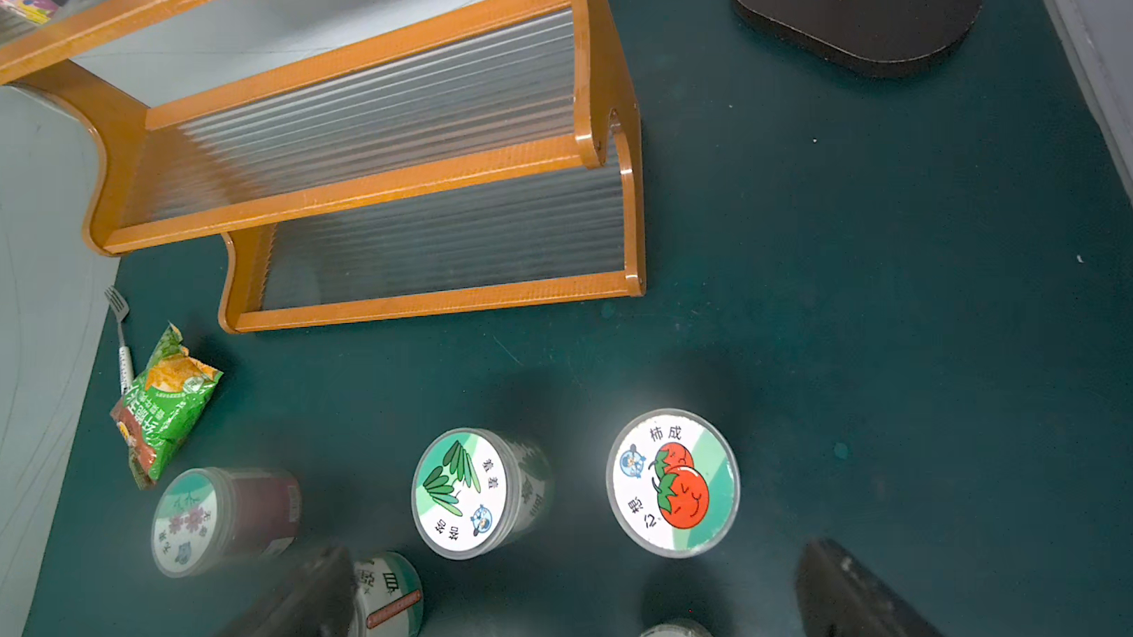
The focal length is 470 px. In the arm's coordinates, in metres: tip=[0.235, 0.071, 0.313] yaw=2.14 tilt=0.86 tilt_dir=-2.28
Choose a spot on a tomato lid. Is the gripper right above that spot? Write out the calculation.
Tomato lid: at (674, 482)
Spot straight below the gripper: (685, 517)
Gap right in the image ~ -0.005 m
Gap up in the image ~ 0.018 m
Image right, in the arm's axes = (cos(yaw), sin(yaw)) = (cos(2.14), sin(2.14)) = (-0.539, 0.842)
Image up, in the arm's axes = (-sin(yaw), cos(yaw)) = (-0.842, -0.539)
Move = gap right * image right + gap up * image up = -0.005 * (-0.539, 0.842) + 0.018 * (-0.842, -0.539) = (-0.012, -0.014) m
New position = tip + move = (0.235, 0.071) + (-0.012, -0.014) = (0.223, 0.057) m
Distance to move = sqrt((-0.012)**2 + (-0.014)**2) = 0.018 m
Lined up (within 0.02 m)? 0.018 < 0.02, so yes
